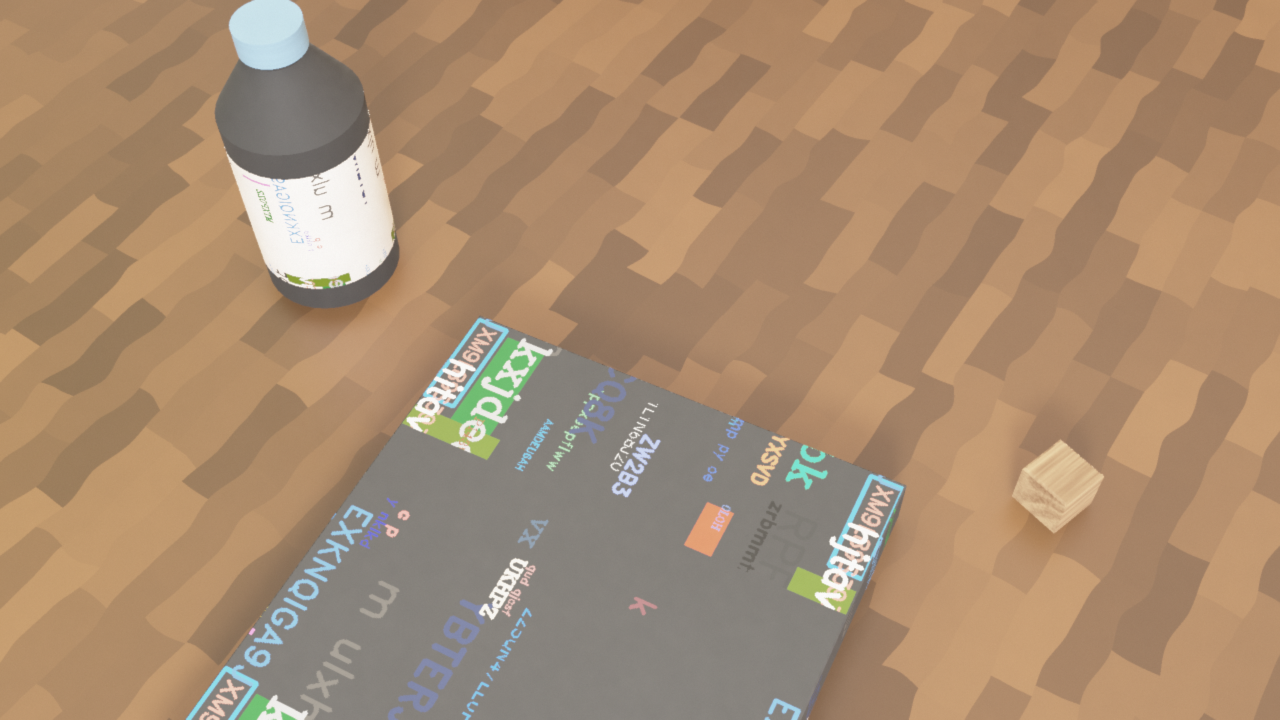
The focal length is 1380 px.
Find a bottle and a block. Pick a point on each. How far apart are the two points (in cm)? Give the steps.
Bottle: at (305, 161), depth ≈ 58.9 cm
Block: at (1057, 486), depth ≈ 57.2 cm
Gap across the image ≈ 34.5 cm
Depth gap = 58.9 - 57.2 = 1.7 cm
Straight-line distance = √(gap across the image² + depth gap²) = √(34.5² + 1.7²) = 34.5 cm
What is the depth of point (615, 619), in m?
0.535
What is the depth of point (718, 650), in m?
0.526
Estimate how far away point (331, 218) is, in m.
0.619
